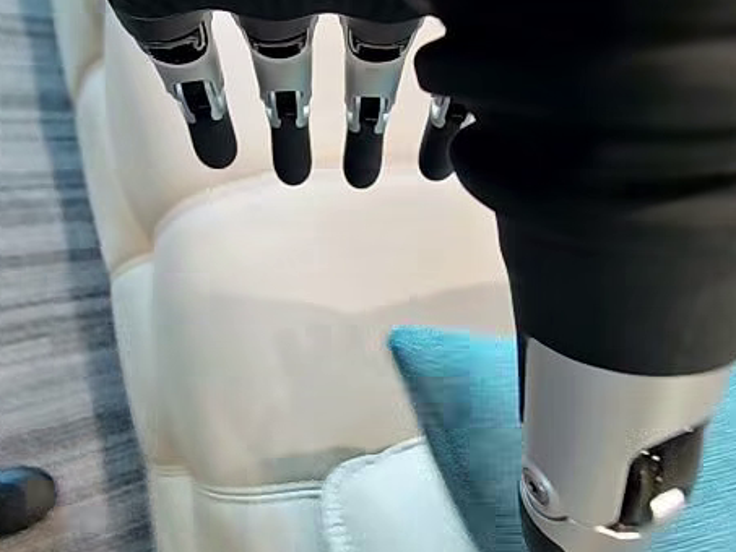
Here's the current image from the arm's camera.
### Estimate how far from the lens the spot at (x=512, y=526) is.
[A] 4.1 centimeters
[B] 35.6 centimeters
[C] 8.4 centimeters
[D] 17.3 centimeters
D

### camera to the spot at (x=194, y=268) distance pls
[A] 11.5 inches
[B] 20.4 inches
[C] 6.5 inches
A

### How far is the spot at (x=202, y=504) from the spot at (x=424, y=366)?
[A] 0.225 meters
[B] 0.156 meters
A

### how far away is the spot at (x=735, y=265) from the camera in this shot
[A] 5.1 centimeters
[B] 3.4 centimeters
A

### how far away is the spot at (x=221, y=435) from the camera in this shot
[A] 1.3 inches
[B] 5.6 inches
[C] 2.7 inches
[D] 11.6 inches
D

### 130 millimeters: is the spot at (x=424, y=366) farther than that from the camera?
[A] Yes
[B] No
A

